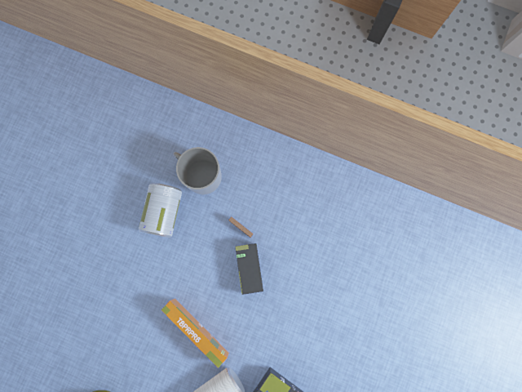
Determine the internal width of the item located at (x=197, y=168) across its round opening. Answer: 8.5 cm
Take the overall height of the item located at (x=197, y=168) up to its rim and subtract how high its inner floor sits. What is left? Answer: 9.6 cm
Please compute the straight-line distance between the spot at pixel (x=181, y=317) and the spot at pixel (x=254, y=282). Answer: 16.9 cm
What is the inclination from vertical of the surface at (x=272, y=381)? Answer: 90 degrees
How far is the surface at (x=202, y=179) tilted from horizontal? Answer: 0 degrees
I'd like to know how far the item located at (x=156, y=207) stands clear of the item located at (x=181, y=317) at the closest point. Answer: 13.4 cm
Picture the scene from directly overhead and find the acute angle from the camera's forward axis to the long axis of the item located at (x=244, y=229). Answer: 52 degrees
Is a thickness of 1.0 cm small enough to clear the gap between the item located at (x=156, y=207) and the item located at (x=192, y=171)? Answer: yes
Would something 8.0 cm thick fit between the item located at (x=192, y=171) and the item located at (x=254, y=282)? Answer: yes
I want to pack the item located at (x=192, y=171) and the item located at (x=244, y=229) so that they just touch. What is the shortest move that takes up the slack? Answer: 7.4 cm
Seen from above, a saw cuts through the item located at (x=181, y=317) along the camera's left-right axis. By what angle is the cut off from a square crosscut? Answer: 46 degrees
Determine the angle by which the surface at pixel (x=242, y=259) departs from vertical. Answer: 90 degrees
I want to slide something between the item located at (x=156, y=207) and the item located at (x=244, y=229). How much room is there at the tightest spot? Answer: 11.5 cm
